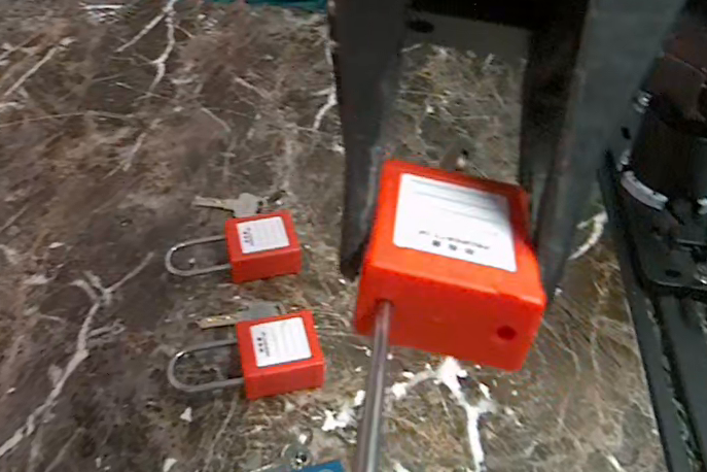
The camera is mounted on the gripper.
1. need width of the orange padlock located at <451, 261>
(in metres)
Approximately 0.038 metres.
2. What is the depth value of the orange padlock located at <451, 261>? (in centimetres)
Approximately 15.0 centimetres.
